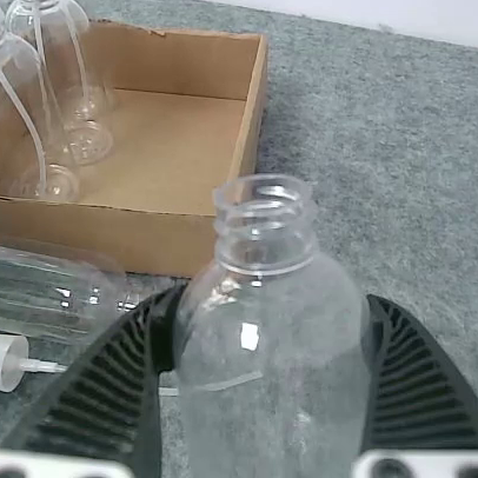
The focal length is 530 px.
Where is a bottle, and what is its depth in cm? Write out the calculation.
Location: (272, 322)
Opposite edges: (175, 328), (367, 324)
Apparent size = √((367 − 175)² + (328 − 324)²) = 192 px
True size ≈ 4.2 cm
Distance = focal length × true size ÷ apparent size = 530 × 4.2 ÷ 192 = 11.6 cm
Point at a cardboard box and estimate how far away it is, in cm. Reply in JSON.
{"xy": [188, 86], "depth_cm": 35.2}
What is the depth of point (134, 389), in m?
0.096
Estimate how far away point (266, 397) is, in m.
0.109
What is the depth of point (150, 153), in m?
0.321
